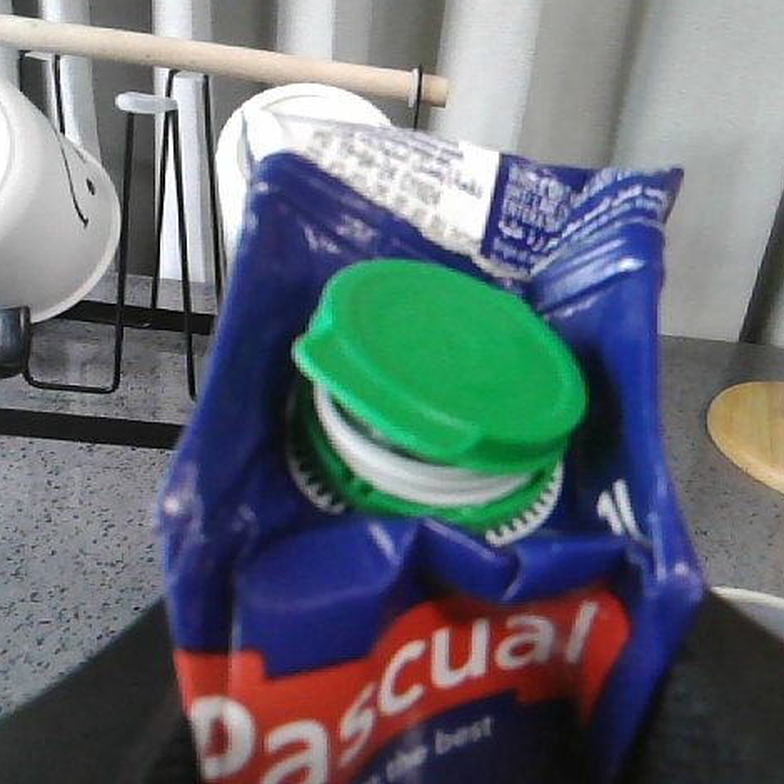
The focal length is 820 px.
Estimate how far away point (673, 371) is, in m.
0.546
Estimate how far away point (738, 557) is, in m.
0.384
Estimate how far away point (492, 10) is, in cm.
49.0
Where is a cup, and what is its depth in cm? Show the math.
Location: (14, 204)
Edges: (15, 87), (15, 307)
Size in pixels = 307 - 87 = 220 px
Real size: about 8.5 cm
Distance = focal length * real size / size in pixels = 820 * 8.5 / 220 = 31.7 cm
